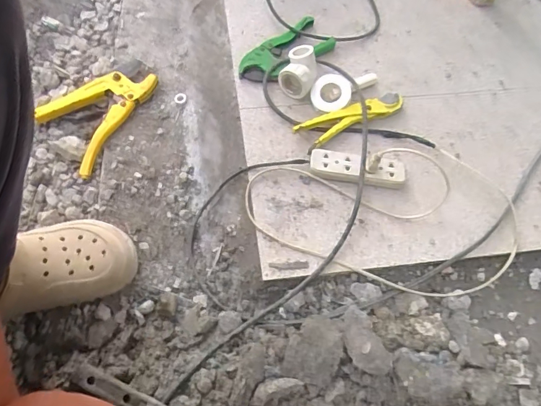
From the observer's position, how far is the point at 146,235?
650mm

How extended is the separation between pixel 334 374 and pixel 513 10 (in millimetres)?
786

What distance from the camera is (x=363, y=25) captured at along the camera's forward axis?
825mm

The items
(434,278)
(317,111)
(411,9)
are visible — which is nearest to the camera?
(434,278)

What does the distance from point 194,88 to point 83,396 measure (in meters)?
0.544

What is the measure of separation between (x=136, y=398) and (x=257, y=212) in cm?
31.2

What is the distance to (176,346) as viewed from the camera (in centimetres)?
56.1

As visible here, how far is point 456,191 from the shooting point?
66.6 cm

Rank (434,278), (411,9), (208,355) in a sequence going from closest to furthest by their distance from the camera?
(208,355) → (434,278) → (411,9)

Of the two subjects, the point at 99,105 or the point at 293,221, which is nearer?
the point at 293,221

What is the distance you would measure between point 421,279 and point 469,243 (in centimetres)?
9.0

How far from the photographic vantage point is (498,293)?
63.3cm

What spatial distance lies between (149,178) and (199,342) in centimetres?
27.3

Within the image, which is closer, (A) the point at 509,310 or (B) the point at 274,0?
(A) the point at 509,310

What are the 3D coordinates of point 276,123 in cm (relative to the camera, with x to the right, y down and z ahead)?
(0.9, -13.6, 71.2)

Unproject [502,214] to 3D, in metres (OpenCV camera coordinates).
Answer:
(0.345, 0.016, 0.652)

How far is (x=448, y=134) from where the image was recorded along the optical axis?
28.25 inches

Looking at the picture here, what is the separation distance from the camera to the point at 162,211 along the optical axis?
2.198 ft

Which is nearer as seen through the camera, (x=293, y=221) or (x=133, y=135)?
(x=293, y=221)

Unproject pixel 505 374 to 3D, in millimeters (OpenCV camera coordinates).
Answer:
(294, 213, 566)

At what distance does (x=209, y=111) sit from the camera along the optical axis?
2.429ft

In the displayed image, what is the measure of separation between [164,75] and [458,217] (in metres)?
0.566

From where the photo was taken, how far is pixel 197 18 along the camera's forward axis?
0.847m
